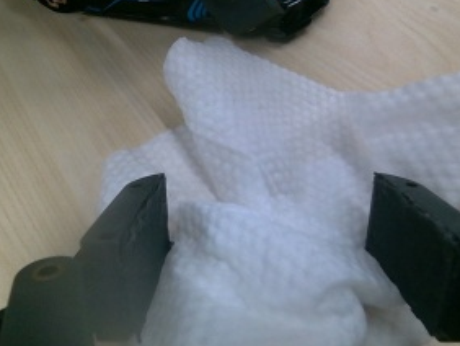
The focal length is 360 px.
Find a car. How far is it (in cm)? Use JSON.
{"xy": [268, 8], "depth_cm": 13.3}
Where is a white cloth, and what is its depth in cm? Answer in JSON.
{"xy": [278, 302], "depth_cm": 8.0}
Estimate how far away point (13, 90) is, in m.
0.145
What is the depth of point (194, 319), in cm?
7.9
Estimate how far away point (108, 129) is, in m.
0.133
